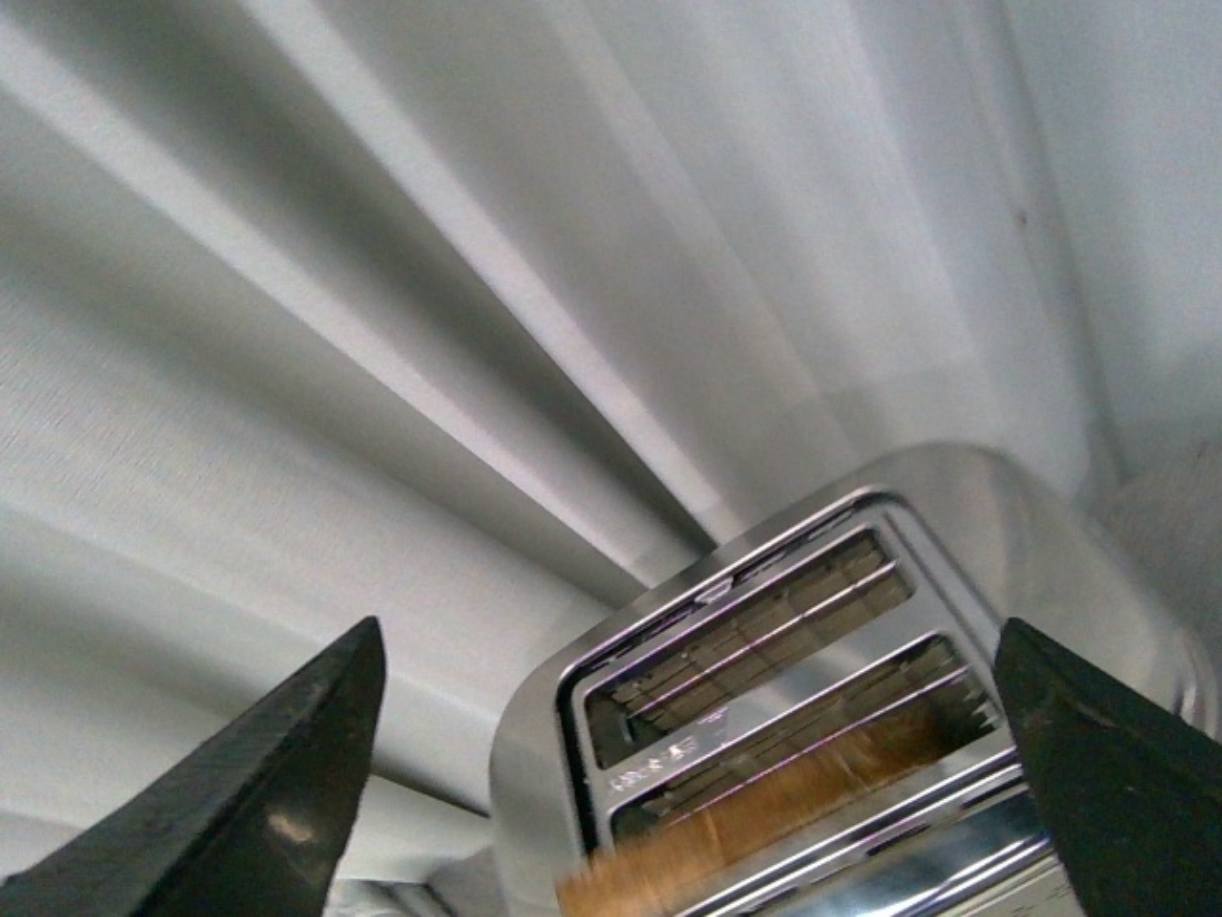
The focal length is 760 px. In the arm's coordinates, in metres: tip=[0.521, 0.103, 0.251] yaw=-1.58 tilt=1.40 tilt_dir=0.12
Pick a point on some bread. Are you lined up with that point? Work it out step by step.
Bread: at (804, 803)
Where the gripper would land, going straight down: below the image
Error right in the image ≈ -0.049 m
Error up in the image ≈ 0.049 m
Image right, in the arm's axes = (cos(yaw), sin(yaw)) = (cos(-1.58), sin(-1.58)) = (-0.009, -1.000)
Image up, in the arm's axes = (-sin(yaw), cos(yaw)) = (1.000, -0.009)
Move = error right × image right + error up × image up = -0.049 × (-0.009, -1.000) + 0.049 × (1.000, -0.009) = (0.049, 0.049) m
Target = tip + move = (0.521, 0.103) + (0.049, 0.049) = (0.570, 0.152) m
Distance to move = √(0.049² + 0.049²) = 0.069 m
Lined up (within 0.02 m)? 0.069 ≥ 0.02, so no
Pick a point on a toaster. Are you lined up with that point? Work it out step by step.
Toaster: at (573, 765)
Where the gripper would land, going straight down: below the image
Error right in the image ≈ -0.140 m
Error up in the image ≈ 0.084 m
Image right, in the arm's axes = (cos(yaw), sin(yaw)) = (cos(-1.58), sin(-1.58)) = (-0.009, -1.000)
Image up, in the arm's axes = (-sin(yaw), cos(yaw)) = (1.000, -0.009)
Move = error right × image right + error up × image up = -0.140 × (-0.009, -1.000) + 0.084 × (1.000, -0.009) = (0.085, 0.139) m
Target = tip + move = (0.521, 0.103) + (0.085, 0.139) = (0.606, 0.242) m
Distance to move = √(0.085² + 0.139²) = 0.163 m
Lined up (within 0.02 m)? 0.163 ≥ 0.02, so no
